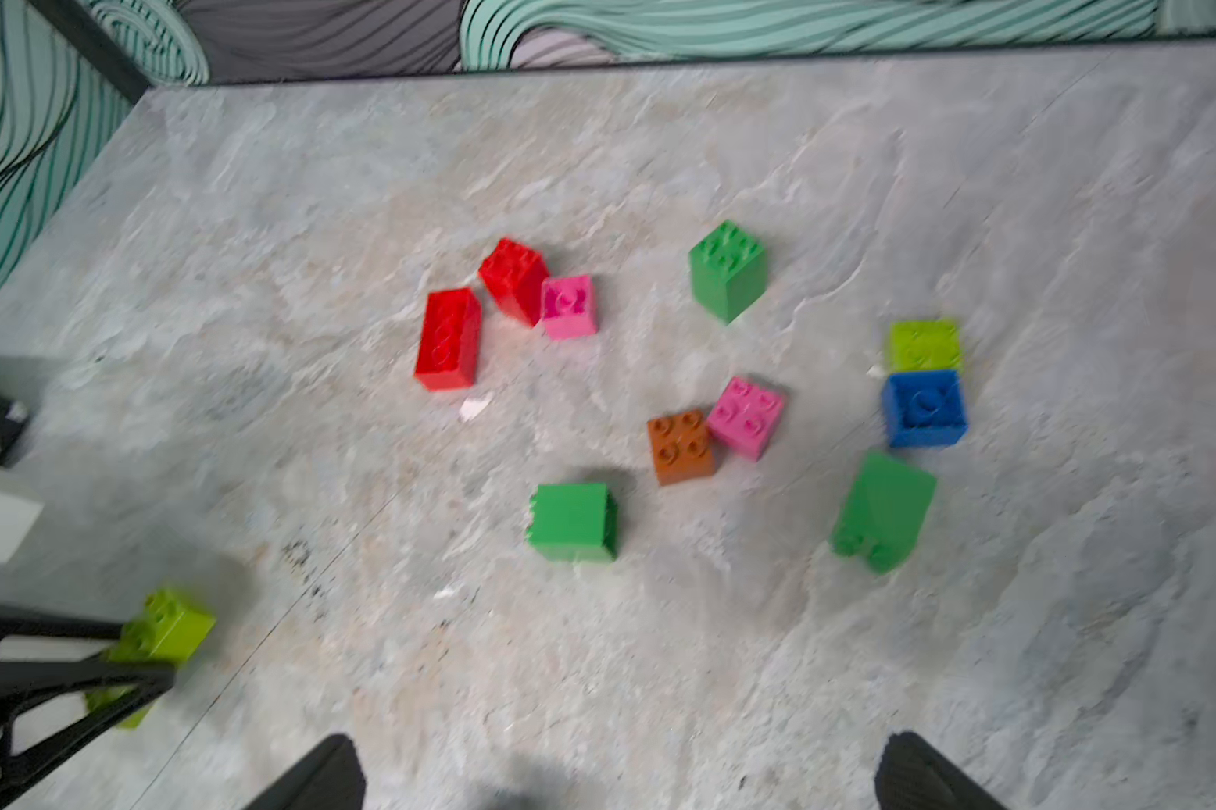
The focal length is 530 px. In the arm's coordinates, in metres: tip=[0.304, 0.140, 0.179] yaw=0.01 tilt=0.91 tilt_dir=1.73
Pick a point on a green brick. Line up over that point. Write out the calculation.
Green brick: at (892, 490)
Spot straight below the gripper: (681, 741)
Offset right in the picture: about 0.107 m
Offset up in the picture: about 0.102 m
Picture right, in the arm's axes = (cos(yaw), sin(yaw)) = (cos(0.01), sin(0.01)) = (1.000, 0.010)
Picture up, in the arm's axes = (-sin(yaw), cos(yaw)) = (-0.010, 1.000)
Move = offset right * picture right + offset up * picture up = 0.107 * (1.000, 0.010) + 0.102 * (-0.010, 1.000) = (0.106, 0.103) m
New position = tip + move = (0.304, 0.140) + (0.106, 0.103) = (0.410, 0.243) m
Distance to move = sqrt(0.106^2 + 0.103^2) = 0.148 m
Lined up already (within 0.02 m)? 0.148 >= 0.02, so no
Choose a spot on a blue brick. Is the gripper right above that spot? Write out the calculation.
Blue brick: at (924, 395)
Spot straight below the gripper: (681, 741)
Offset right in the picture: about 0.137 m
Offset up in the picture: about 0.155 m
Picture right, in the arm's axes = (cos(yaw), sin(yaw)) = (cos(0.01), sin(0.01)) = (1.000, 0.010)
Picture up, in the arm's axes = (-sin(yaw), cos(yaw)) = (-0.010, 1.000)
Move = offset right * picture right + offset up * picture up = 0.137 * (1.000, 0.010) + 0.155 * (-0.010, 1.000) = (0.135, 0.156) m
New position = tip + move = (0.304, 0.140) + (0.135, 0.156) = (0.439, 0.296) m
Distance to move = sqrt(0.135^2 + 0.156^2) = 0.206 m
Lined up (within 0.02 m)? 0.206 >= 0.02, so no
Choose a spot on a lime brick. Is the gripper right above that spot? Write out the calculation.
Lime brick: at (924, 343)
Spot straight below the gripper: (681, 741)
Offset right in the picture: about 0.144 m
Offset up in the picture: about 0.185 m
Picture right, in the arm's axes = (cos(yaw), sin(yaw)) = (cos(0.01), sin(0.01)) = (1.000, 0.010)
Picture up, in the arm's axes = (-sin(yaw), cos(yaw)) = (-0.010, 1.000)
Move = offset right * picture right + offset up * picture up = 0.144 * (1.000, 0.010) + 0.185 * (-0.010, 1.000) = (0.142, 0.186) m
New position = tip + move = (0.304, 0.140) + (0.142, 0.186) = (0.446, 0.326) m
Distance to move = sqrt(0.142^2 + 0.186^2) = 0.234 m
Lined up (within 0.02 m)? 0.234 >= 0.02, so no
